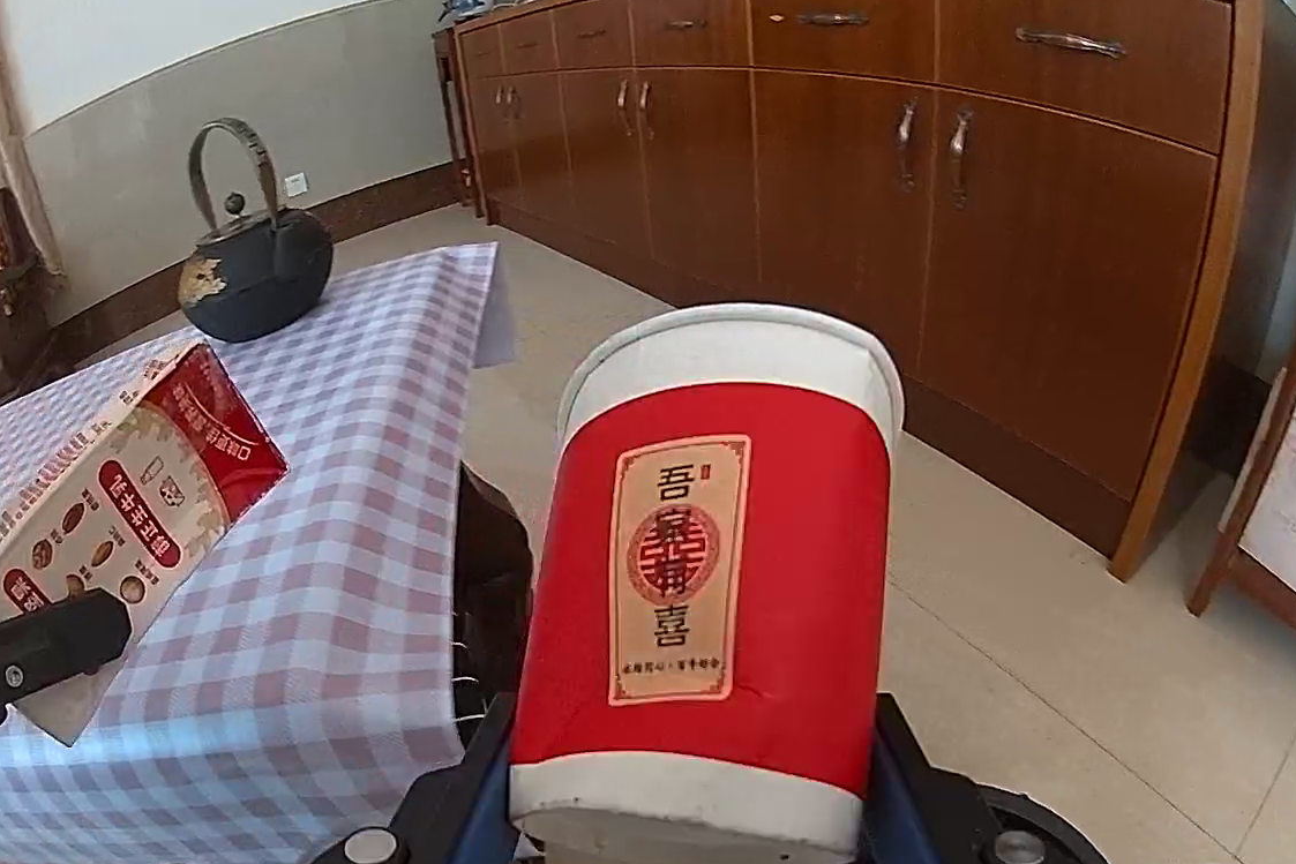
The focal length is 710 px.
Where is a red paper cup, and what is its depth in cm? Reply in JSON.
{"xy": [711, 592], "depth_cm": 9.4}
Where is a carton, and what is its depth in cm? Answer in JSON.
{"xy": [120, 513], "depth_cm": 13.5}
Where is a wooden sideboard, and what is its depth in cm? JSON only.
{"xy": [1031, 164], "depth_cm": 69.4}
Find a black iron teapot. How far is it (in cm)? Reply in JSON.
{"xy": [255, 273], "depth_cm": 45.2}
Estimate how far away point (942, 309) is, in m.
0.925
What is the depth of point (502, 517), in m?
0.752
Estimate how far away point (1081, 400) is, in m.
0.792
